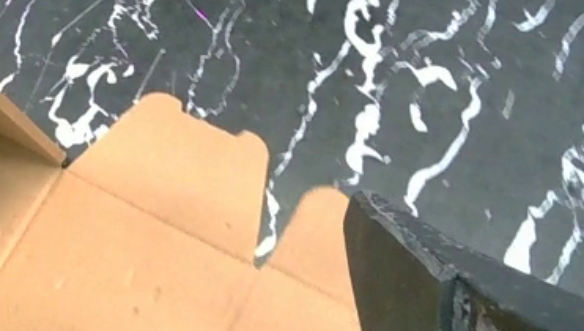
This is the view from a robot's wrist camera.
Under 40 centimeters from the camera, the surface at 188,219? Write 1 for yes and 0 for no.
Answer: 1
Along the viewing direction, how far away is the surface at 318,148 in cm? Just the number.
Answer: 28.0
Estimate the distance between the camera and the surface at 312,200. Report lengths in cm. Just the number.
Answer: 27.3
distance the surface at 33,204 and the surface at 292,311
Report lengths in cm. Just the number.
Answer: 11.3
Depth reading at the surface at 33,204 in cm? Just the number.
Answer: 27.1
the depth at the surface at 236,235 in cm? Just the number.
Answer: 26.8
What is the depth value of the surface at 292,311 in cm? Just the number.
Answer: 25.9
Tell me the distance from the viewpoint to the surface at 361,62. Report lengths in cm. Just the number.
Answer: 29.3
